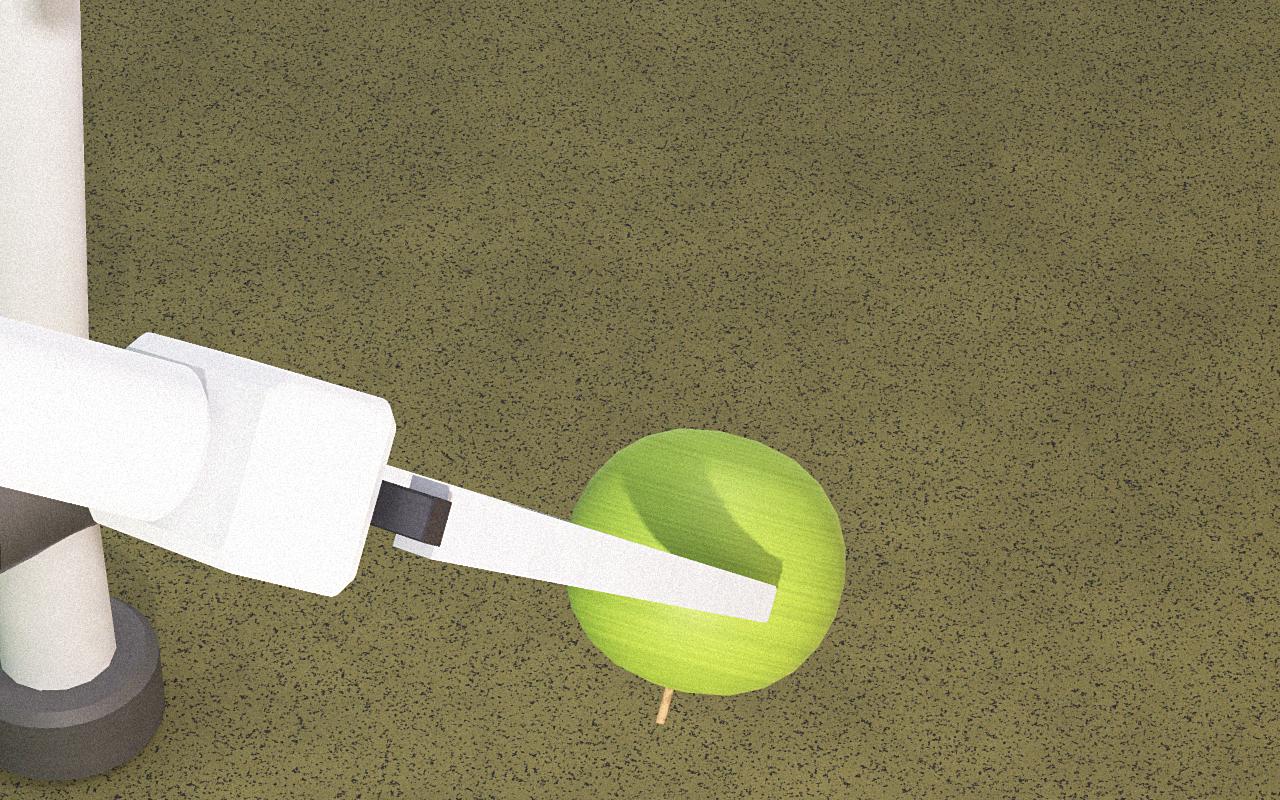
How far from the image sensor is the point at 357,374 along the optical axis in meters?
1.776

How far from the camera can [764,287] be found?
1814 millimetres

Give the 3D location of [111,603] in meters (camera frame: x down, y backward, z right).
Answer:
(0.076, -1.625, -0.196)

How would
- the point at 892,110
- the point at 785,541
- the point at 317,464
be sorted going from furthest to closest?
the point at 892,110
the point at 785,541
the point at 317,464

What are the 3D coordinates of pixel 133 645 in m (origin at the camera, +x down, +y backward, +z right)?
(0.090, -1.608, -0.186)

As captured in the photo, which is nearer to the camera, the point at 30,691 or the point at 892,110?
the point at 30,691

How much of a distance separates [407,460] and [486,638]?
0.355 ft

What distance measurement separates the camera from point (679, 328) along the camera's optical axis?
179.4 centimetres

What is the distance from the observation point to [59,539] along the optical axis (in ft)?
5.056

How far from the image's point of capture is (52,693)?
5.215 ft

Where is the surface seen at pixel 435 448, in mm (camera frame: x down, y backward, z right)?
(19, -1741, -81)

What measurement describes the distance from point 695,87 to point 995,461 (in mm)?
276

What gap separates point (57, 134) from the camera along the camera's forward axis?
1.407 m

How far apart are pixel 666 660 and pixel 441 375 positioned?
2.016ft

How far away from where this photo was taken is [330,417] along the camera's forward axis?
3.523ft

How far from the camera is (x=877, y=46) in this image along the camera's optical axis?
1.940m

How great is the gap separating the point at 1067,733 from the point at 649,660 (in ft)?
1.535

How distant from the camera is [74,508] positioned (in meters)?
1.532

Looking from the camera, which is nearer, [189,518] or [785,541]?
[189,518]

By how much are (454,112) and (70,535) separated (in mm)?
419

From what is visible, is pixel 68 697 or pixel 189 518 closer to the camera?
pixel 189 518

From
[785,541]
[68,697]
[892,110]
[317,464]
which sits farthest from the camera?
[892,110]

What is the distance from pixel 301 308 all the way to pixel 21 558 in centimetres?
30.3
